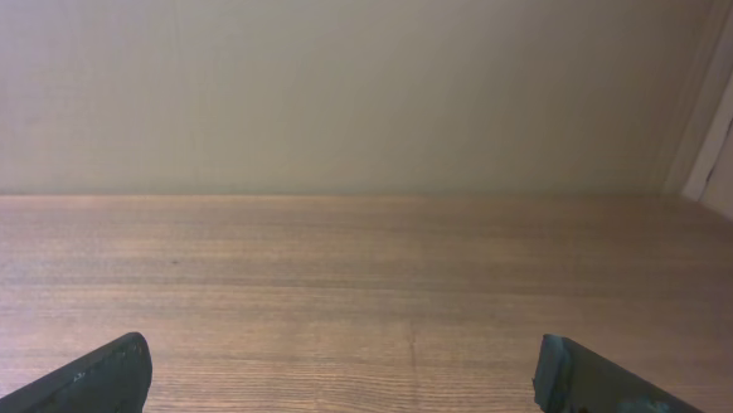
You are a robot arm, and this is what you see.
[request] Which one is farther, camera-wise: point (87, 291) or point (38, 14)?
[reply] point (38, 14)
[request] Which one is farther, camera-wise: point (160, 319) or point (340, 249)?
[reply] point (340, 249)
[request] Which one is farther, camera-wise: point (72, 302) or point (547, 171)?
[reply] point (547, 171)
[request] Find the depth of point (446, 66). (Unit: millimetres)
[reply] 567
